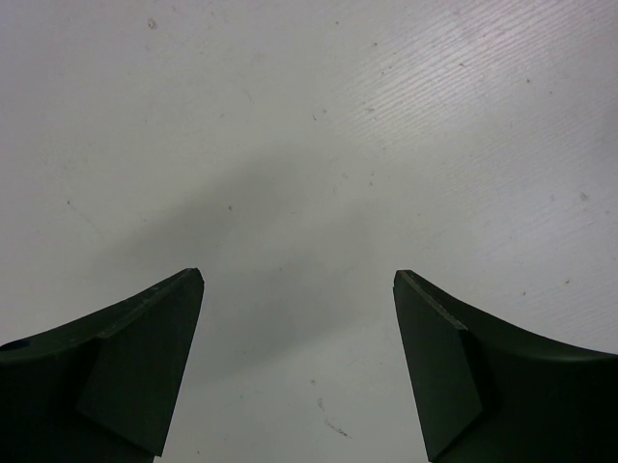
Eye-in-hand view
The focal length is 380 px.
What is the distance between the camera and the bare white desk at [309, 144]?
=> 10.1in
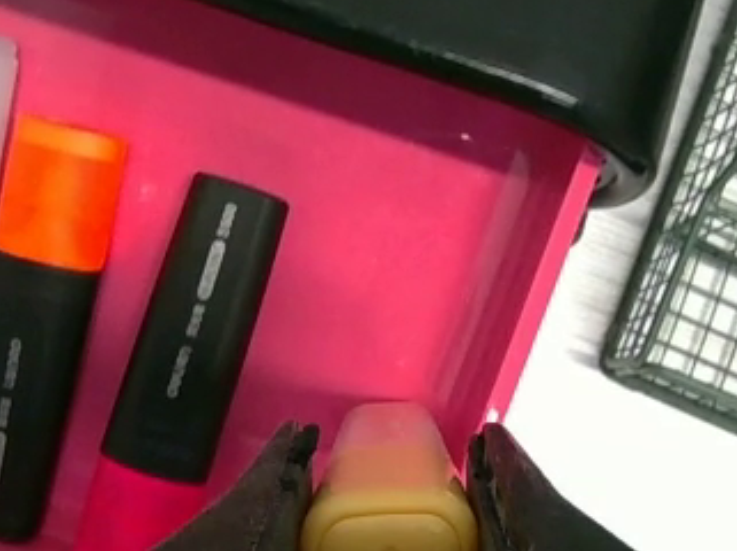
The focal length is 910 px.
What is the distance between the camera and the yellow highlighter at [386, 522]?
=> 4.3in
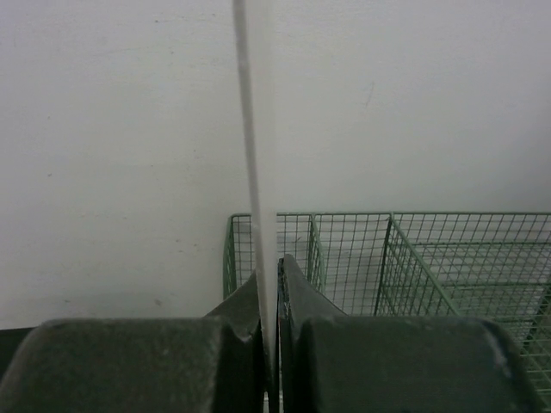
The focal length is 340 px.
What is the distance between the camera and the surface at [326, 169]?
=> 13.7in
